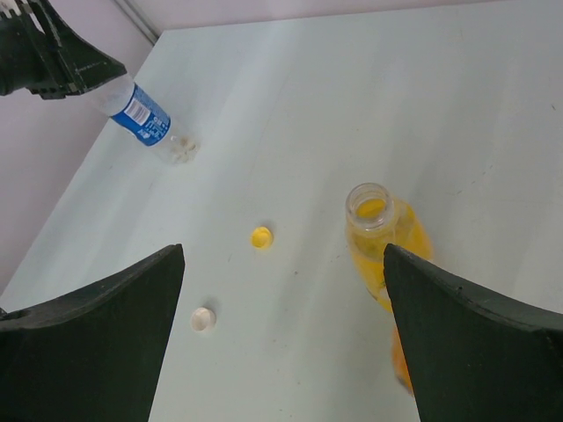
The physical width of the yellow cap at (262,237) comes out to 3.2 centimeters.
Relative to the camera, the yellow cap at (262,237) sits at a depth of 47.0 centimeters.
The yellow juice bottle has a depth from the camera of 19.5 centimeters.
